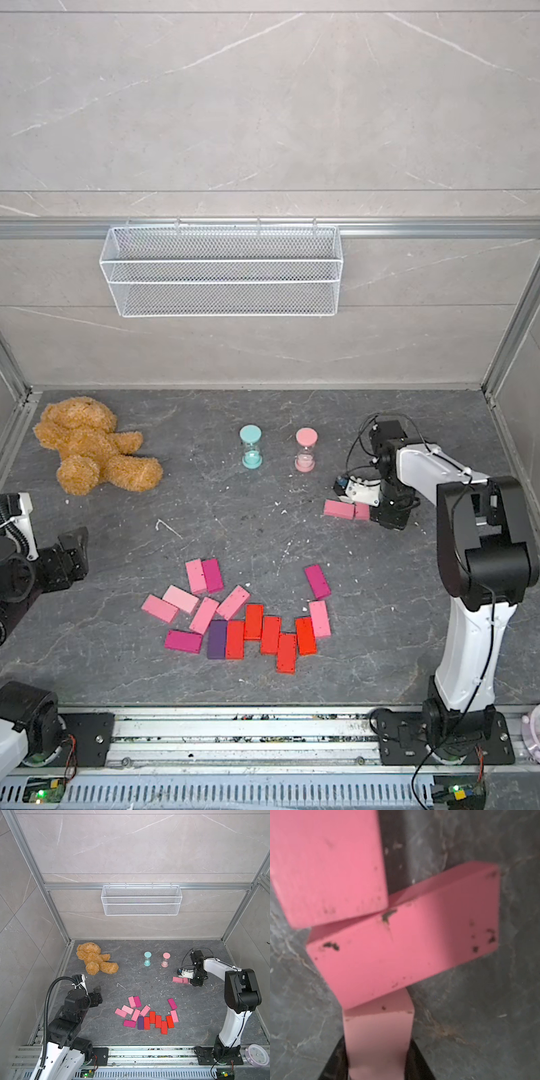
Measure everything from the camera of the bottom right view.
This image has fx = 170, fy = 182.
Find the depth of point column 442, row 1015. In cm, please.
About 10.0 centimetres

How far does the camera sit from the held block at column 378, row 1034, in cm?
About 7.1 centimetres

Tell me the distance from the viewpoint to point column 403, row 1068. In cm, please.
About 8.6 centimetres

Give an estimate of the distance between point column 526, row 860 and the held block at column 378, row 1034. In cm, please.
About 8.5 centimetres

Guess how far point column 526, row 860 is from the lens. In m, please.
About 0.072 metres

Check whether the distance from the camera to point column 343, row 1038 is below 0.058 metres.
No

